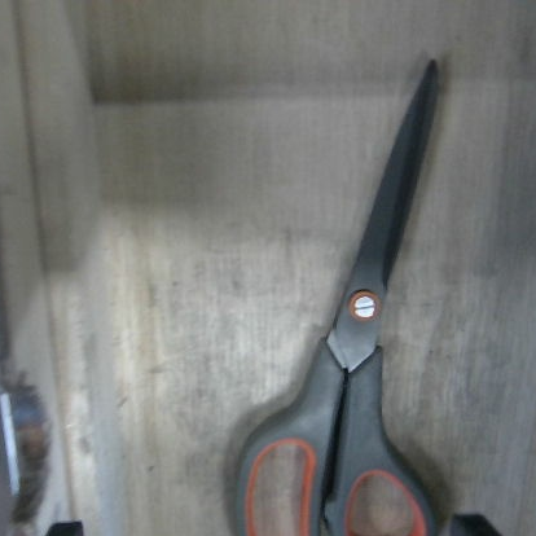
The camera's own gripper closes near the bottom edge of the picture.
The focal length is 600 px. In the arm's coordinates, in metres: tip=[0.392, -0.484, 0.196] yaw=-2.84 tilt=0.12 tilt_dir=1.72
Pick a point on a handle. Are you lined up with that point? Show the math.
Handle: at (378, 508)
Spot straight below the gripper: (254, 422)
Error right in the image ≈ 0.049 m
Error up in the image ≈ -0.037 m
Image right, in the arm's axes = (cos(yaw), sin(yaw)) = (cos(-2.84), sin(-2.84)) = (-0.955, -0.297)
Image up, in the arm's axes = (-sin(yaw), cos(yaw)) = (0.297, -0.955)
Move = error right × image right + error up × image up = 0.049 × (-0.955, -0.297) + (-0.037) × (0.297, -0.955) = (-0.058, 0.021) m
New position = tip + move = (0.392, -0.484) + (-0.058, 0.021) = (0.334, -0.463) m
Length of the move = √((-0.058)² + 0.021²) = 0.062 m
Lined up (within 0.02 m)? 0.062 ≥ 0.02, so no
